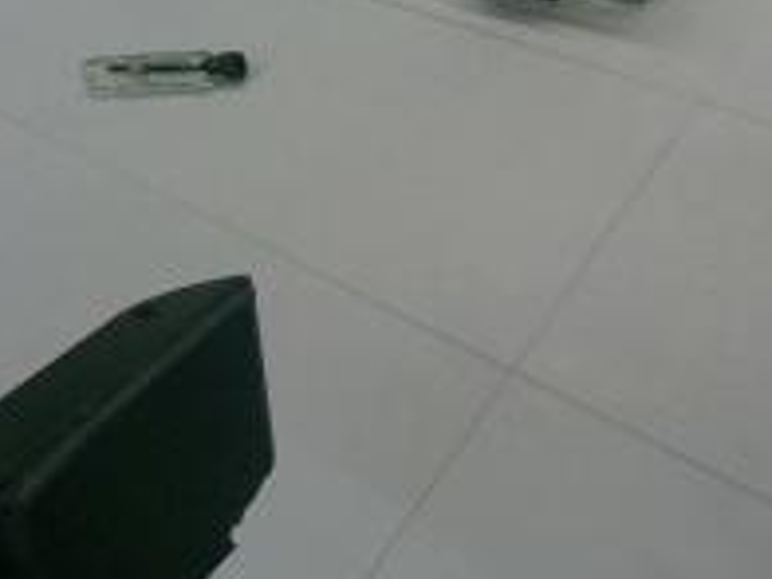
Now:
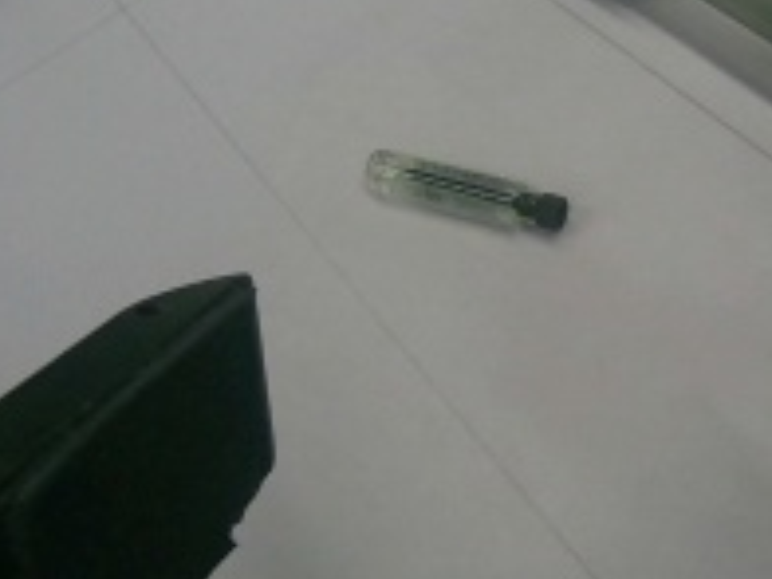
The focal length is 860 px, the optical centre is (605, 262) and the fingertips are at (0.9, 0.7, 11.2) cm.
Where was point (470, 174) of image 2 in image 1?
[163, 55]
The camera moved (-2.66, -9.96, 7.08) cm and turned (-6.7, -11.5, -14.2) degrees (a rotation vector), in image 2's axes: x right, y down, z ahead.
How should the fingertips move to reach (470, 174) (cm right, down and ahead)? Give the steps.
Same point in image 1: (163, 55)
Lens distortion: small
Without the rotation = (163, 55) rotated by (6.7, 11.5, 14.2) degrees = (421, -115)
Disparity in y = -115 - 174 = -289 px
Pixels from centre = -115 - 262 = -377 px
Depth = (focal length * move down - pixels from centre * move ahead) / disparity = (860 * (-9.96) - (-377) * 7.08) / (-289) = (-8565.6 - (-2669.16)) / (-289) = -5896.44 / (-289) = 20.4 cm
Right of the camera = (x - centre x) * depth / focal length = (470 - 605) * 20.4 / 860 = -3.2 cm
Down from the camera = (y - centre y) * depth / focal length = (174 - 262) * 20.4 / 860 = -2.1 cm
From the fingertips = (right, down, depth) - fingertips = (-3.2, -2.1, 20.4) - (0.9, 0.7, 11.2) = (-4.1, -2.8, 9.2) cm
Would the fingertips close on that exact spot? no
